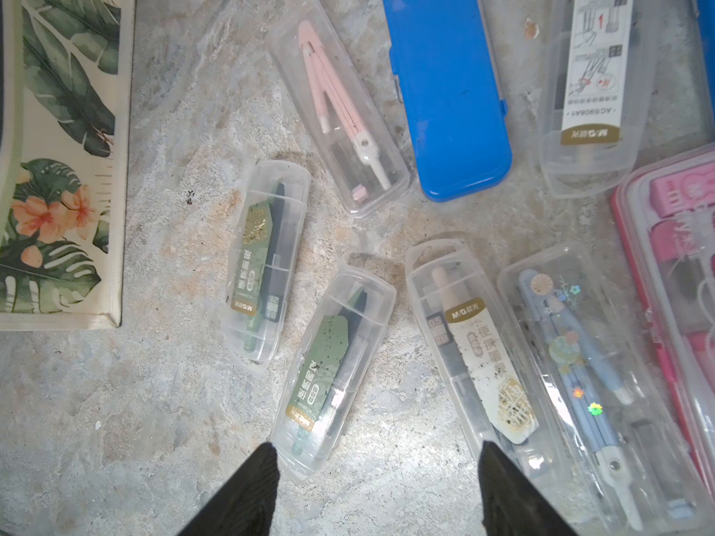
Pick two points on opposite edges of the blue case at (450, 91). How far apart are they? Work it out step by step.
Physical size ≈ 5.3 cm
Opposite edges: (404, 103), (496, 80)
Apparent size = √((496 - 404)² + (103 - 80)²) = 95 px
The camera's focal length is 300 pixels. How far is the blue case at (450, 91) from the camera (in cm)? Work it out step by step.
Distance = focal length × physical size / apparent size = 300 × 5.3 / 95 = 16.7 cm
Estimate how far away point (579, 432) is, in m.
0.161
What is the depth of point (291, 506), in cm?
21.8
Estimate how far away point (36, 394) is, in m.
0.314
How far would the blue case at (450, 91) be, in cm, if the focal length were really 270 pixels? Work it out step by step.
Distance = focal length × physical size / apparent size = 270 × 5.3 / 95 = 15.1 cm
